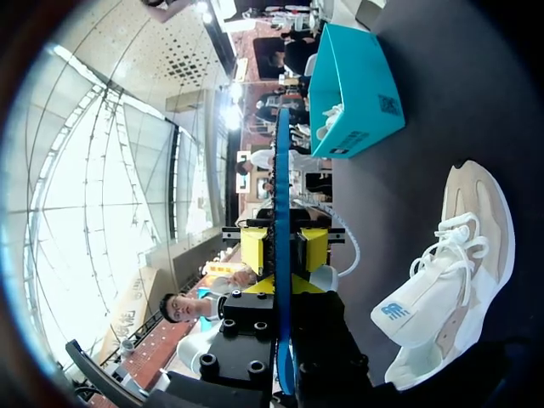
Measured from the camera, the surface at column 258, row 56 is 400 cm away.
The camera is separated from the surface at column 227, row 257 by 590 cm.
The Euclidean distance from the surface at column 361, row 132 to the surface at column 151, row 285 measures 535 cm.
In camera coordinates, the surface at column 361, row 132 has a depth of 35 cm.
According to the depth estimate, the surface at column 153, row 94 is 345 cm from the camera.
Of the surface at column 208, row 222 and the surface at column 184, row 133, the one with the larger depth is the surface at column 208, row 222.
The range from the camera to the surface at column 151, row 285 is 349 cm.
